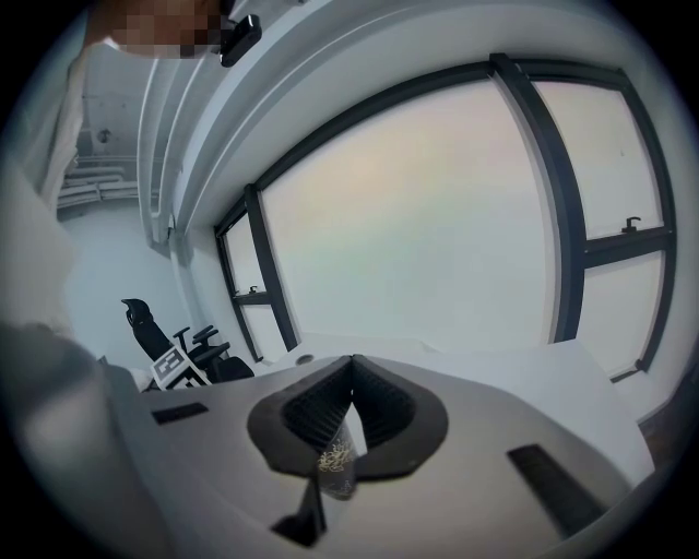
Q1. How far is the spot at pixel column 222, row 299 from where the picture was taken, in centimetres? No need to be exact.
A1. 166

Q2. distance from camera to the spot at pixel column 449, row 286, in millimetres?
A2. 668

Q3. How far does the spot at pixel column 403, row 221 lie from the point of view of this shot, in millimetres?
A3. 717

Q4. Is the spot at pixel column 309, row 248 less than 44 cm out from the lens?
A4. no

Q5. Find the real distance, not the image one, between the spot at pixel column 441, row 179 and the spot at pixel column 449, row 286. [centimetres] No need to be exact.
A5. 47

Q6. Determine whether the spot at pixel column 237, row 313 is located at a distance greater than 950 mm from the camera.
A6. yes

